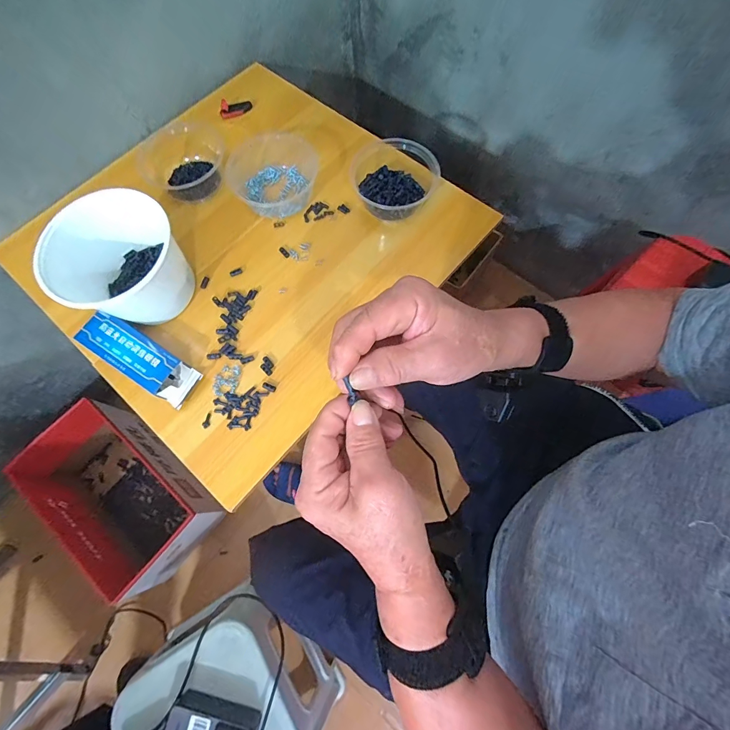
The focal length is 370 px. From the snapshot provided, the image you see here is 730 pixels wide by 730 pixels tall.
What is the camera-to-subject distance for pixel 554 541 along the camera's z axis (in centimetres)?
30.0

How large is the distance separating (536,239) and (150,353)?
3.025 ft

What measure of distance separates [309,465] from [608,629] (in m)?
0.209

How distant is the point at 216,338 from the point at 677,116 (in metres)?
0.841

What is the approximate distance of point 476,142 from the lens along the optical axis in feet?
2.820

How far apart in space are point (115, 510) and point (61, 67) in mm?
895

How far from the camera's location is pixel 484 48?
0.688 metres

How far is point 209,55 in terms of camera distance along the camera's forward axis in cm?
65.4

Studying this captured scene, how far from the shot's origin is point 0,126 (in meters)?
0.512

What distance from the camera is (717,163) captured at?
63.0 cm

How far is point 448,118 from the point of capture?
33.47 inches

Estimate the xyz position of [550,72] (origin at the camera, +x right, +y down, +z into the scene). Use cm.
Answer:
(34.3, -54.2, 67.6)

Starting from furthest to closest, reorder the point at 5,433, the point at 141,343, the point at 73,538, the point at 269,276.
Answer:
the point at 5,433 → the point at 73,538 → the point at 269,276 → the point at 141,343

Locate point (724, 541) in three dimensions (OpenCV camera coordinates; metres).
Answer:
(0.191, 0.094, 0.198)

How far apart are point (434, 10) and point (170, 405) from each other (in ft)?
2.754

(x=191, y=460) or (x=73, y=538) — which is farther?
(x=73, y=538)

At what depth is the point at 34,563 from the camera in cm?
90.2

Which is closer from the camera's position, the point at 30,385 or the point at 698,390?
the point at 698,390

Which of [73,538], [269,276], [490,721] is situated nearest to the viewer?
[490,721]

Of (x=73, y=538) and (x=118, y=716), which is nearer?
(x=118, y=716)

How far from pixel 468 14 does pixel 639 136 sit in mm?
380

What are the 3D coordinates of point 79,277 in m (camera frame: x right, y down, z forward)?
(-0.380, -0.117, 0.482)

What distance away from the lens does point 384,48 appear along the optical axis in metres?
0.799
